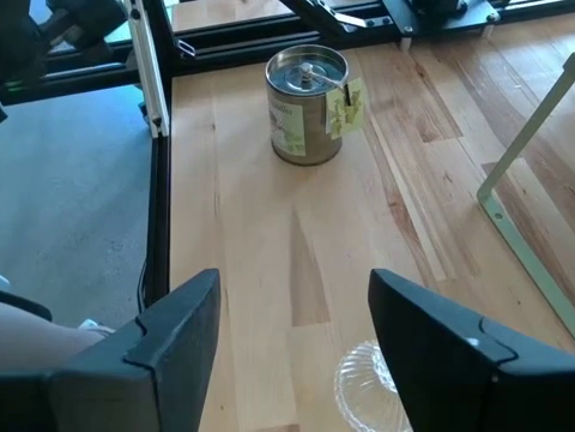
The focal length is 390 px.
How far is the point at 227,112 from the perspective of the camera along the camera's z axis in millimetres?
463

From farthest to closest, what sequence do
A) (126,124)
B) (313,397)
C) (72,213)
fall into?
(126,124), (72,213), (313,397)

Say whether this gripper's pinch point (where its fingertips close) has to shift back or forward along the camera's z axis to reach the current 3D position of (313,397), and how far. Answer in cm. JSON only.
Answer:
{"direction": "forward", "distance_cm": 17.8}

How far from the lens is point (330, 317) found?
321 millimetres

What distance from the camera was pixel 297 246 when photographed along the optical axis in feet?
1.175

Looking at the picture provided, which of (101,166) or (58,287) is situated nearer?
(58,287)

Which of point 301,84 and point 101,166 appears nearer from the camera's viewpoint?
point 301,84

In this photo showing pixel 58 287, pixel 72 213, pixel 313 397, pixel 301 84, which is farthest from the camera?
pixel 72 213

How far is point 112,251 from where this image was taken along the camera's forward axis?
131.9cm

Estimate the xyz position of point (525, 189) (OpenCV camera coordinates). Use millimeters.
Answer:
(226, -26, 381)

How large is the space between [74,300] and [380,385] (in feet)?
3.975

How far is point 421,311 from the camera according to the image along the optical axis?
80 millimetres

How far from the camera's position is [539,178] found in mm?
387

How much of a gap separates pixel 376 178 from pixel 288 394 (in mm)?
221

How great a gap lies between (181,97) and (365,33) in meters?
0.250

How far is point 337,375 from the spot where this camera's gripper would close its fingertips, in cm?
21.5

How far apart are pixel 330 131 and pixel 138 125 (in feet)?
4.926

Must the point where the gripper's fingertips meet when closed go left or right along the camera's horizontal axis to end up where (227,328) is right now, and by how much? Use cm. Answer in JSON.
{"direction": "left", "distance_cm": 5.4}

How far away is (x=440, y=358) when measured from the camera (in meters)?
0.073

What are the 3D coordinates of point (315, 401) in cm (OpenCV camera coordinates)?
(2.0, 13.6, 28.6)

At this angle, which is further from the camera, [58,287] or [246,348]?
[58,287]

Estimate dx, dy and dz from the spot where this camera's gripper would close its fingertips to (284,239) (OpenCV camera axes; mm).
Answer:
(-7, 3, 254)

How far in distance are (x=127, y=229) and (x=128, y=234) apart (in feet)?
0.070

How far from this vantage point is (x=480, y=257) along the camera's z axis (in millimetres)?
344

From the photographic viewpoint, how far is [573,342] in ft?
0.993

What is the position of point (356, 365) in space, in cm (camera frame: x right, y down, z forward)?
(5.2, 11.4, 29.9)

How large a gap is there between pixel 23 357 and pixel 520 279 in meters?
0.589
